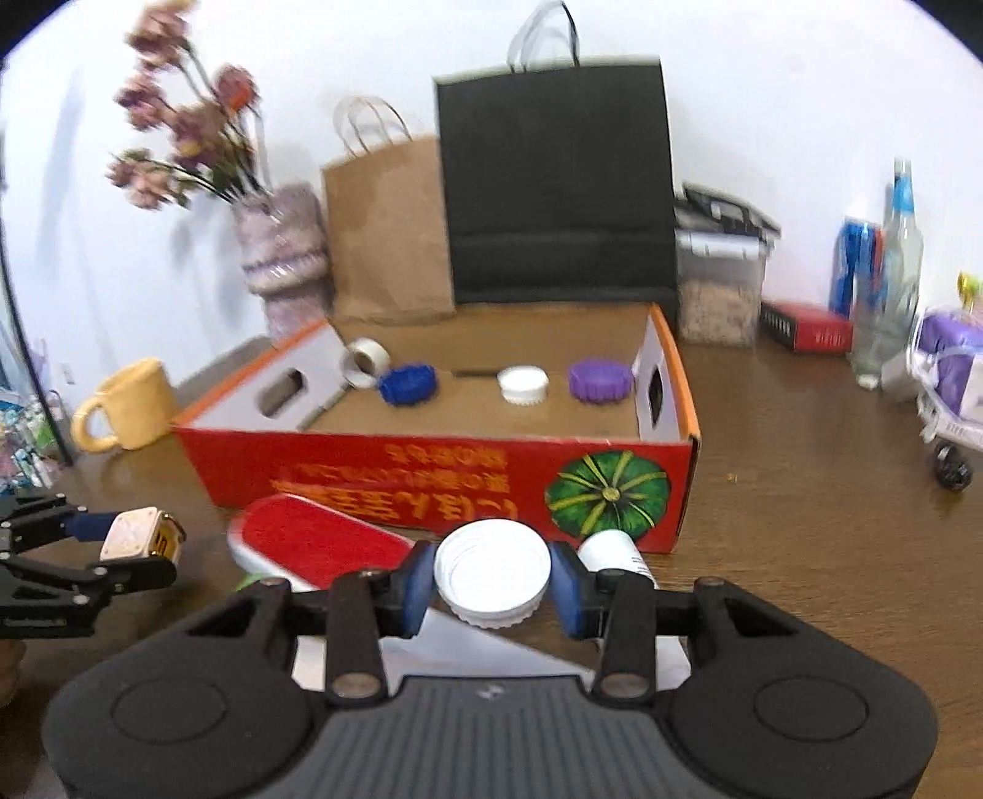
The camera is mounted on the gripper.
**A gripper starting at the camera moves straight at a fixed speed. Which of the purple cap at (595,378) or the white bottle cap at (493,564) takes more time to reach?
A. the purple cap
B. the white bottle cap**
A

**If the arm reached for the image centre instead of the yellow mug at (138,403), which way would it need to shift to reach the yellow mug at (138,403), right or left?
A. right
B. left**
B

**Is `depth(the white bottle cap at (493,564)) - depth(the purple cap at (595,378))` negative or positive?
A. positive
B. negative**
B

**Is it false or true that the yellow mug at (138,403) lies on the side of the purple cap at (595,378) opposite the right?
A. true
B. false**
A

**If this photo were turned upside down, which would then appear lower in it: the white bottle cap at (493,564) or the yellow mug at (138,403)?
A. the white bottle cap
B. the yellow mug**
B

